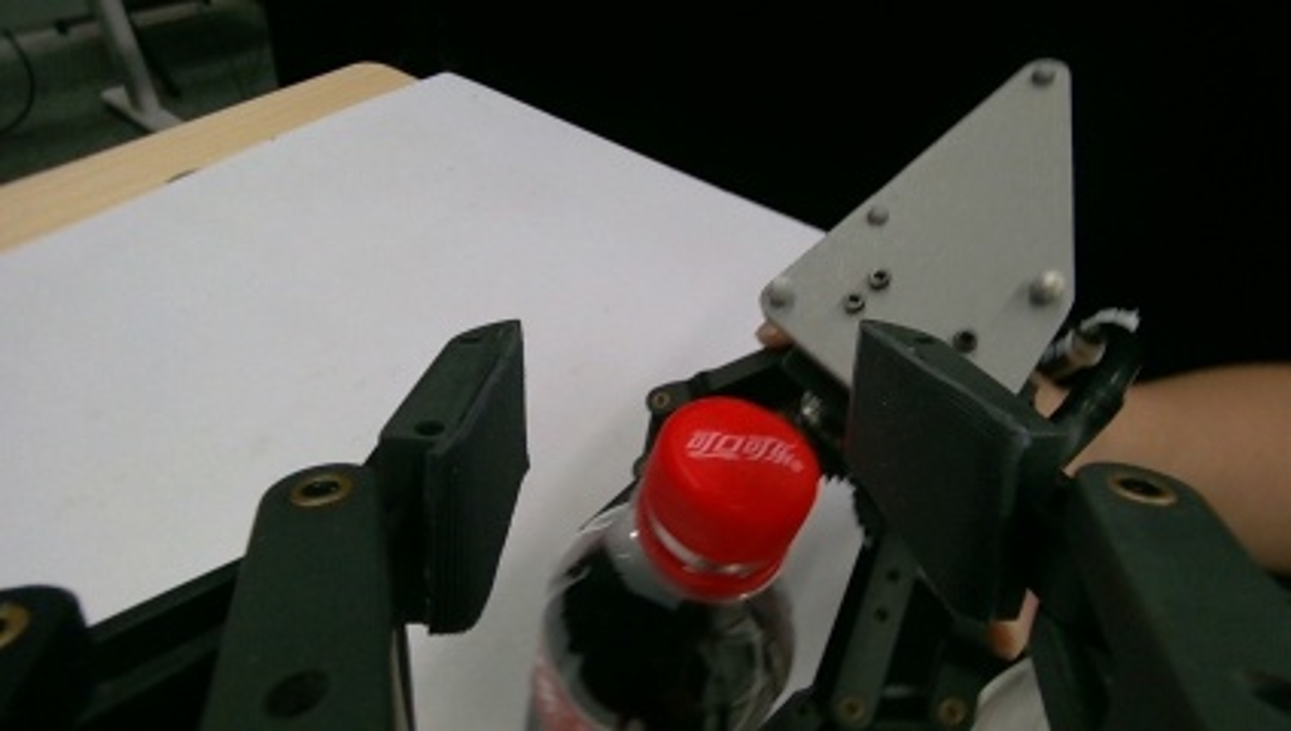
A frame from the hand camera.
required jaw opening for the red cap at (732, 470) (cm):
3.0
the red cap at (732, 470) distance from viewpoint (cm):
11.9
